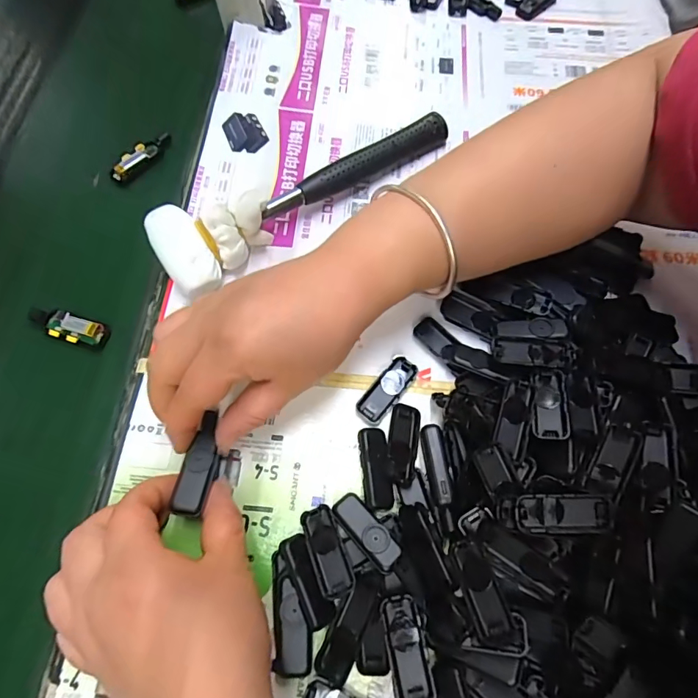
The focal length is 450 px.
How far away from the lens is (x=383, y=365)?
29.6 centimetres

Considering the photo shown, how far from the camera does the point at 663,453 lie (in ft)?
0.834

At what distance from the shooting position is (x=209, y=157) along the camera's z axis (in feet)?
1.158

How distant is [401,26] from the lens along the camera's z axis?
42.1cm

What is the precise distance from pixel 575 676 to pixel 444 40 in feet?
1.574

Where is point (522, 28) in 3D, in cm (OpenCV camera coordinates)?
(16.1, -29.8, 41.9)

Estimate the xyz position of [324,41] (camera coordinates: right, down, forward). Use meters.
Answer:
(-0.022, -0.278, 0.409)

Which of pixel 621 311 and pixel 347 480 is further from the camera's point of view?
pixel 621 311

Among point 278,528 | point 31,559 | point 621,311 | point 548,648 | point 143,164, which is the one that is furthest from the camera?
point 31,559

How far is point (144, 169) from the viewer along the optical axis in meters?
0.371

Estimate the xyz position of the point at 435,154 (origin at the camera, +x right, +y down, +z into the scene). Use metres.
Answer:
(0.069, -0.155, 0.361)

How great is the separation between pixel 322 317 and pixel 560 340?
0.493 feet

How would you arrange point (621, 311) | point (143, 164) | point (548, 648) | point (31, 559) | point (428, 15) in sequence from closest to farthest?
point (548, 648) < point (621, 311) < point (143, 164) < point (428, 15) < point (31, 559)

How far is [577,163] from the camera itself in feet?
0.747

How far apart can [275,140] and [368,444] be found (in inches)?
10.05

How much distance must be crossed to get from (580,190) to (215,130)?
0.279 meters

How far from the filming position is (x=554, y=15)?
427 mm

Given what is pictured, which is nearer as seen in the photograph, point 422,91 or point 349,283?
point 349,283

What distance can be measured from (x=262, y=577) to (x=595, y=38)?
519 millimetres

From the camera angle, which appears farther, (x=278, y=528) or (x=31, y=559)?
(x=31, y=559)

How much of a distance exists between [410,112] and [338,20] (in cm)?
12.5

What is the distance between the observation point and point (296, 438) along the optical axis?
27.5 centimetres

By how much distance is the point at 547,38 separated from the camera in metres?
0.415
